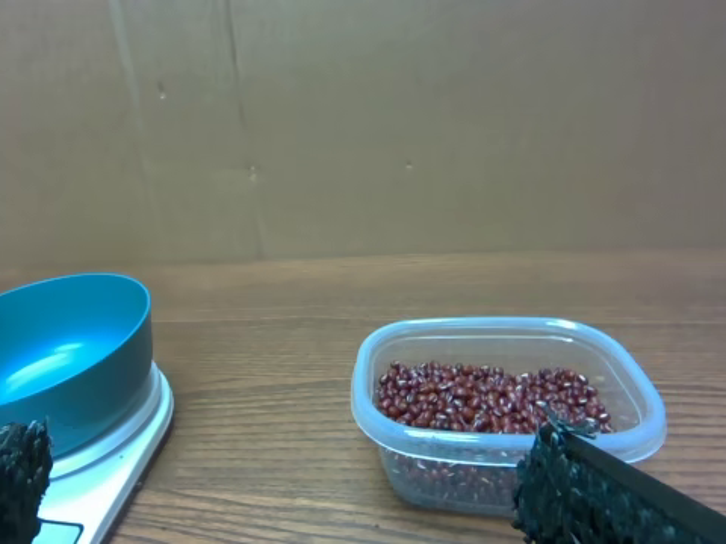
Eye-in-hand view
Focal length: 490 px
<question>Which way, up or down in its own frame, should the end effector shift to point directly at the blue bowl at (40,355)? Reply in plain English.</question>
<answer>It's down in the gripper's frame.</answer>
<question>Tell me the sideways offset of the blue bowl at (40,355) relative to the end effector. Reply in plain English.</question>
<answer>Just about 8.3 inches to the left.</answer>
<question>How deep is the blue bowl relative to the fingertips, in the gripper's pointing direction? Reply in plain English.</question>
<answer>Roughly 10.3 inches ahead of the tips.</answer>
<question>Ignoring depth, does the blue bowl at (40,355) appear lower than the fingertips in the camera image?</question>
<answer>No.</answer>
